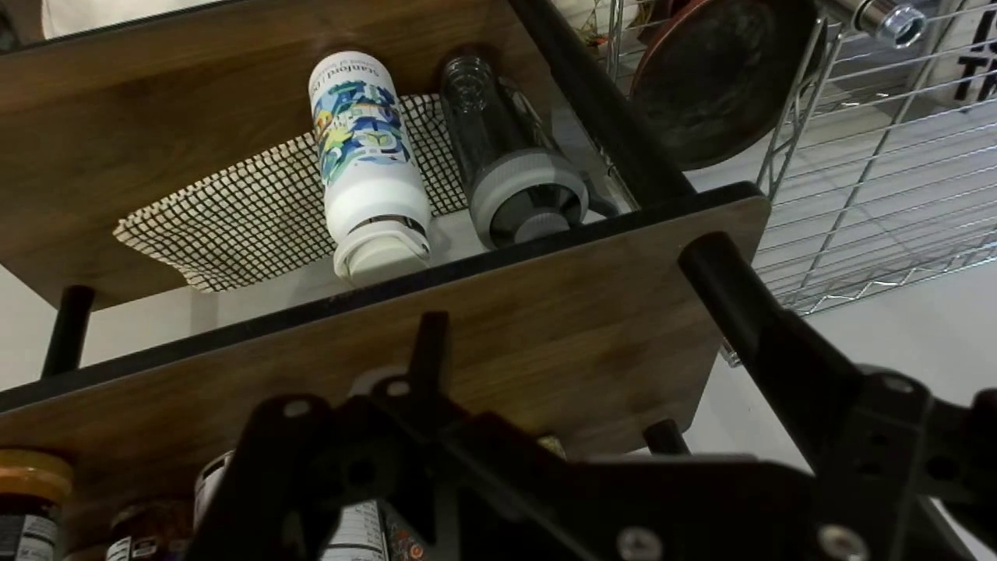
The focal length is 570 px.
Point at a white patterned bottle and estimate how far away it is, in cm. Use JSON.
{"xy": [375, 193], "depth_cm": 39.7}
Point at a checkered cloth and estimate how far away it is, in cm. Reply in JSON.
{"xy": [234, 231], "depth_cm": 62.9}
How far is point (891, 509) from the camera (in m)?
0.07
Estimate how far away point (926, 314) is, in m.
0.70
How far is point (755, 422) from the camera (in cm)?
62.8
